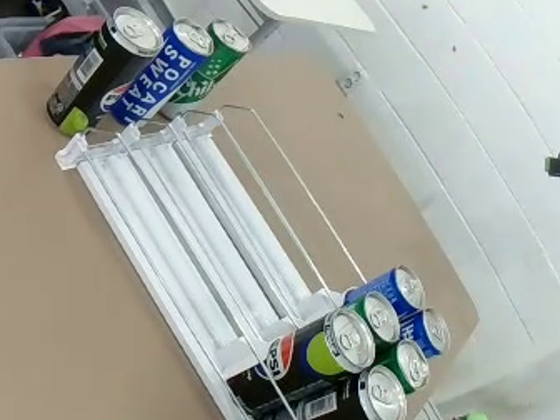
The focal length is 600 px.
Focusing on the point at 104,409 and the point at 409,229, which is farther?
the point at 409,229

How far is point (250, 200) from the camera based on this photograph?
72.8 cm

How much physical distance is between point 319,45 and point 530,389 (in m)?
1.479

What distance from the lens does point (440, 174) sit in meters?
2.089

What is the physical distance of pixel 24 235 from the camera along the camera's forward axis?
0.484 metres

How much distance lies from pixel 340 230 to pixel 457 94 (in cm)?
131.6

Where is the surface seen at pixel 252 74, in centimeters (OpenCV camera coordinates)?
(-3.9, -20.9, 91.6)

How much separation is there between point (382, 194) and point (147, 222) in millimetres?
540

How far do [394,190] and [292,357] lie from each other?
2.080 ft

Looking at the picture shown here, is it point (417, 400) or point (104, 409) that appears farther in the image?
point (417, 400)

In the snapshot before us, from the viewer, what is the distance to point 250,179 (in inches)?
30.27

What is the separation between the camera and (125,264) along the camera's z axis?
0.550 metres

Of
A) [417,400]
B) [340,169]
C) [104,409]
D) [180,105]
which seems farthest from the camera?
[340,169]

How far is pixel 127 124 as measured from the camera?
2.118 feet

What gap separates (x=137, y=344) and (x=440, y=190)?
175.0cm

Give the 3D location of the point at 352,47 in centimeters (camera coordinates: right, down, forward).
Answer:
(27.4, -59.4, 215.8)

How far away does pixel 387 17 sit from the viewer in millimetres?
2063

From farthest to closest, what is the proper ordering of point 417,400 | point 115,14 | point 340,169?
point 340,169
point 417,400
point 115,14

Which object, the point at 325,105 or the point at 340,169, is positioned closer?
the point at 340,169

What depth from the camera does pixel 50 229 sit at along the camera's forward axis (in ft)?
1.665

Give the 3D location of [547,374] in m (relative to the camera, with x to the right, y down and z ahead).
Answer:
(0.967, 0.562, 1.960)

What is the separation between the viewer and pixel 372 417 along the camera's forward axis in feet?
1.526

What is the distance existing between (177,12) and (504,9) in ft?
4.423
